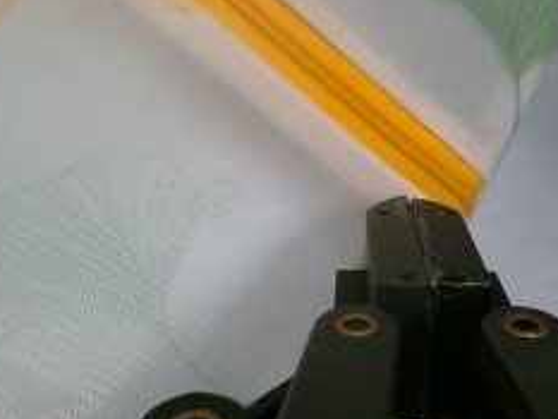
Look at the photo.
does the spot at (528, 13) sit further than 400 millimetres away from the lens No.
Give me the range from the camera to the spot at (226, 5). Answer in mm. 129 millimetres.
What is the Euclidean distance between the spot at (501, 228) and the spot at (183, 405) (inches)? 3.8 inches.
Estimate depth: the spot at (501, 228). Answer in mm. 126 millimetres.
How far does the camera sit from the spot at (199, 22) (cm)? 12.5 centimetres.
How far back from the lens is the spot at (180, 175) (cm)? 10.6 centimetres.
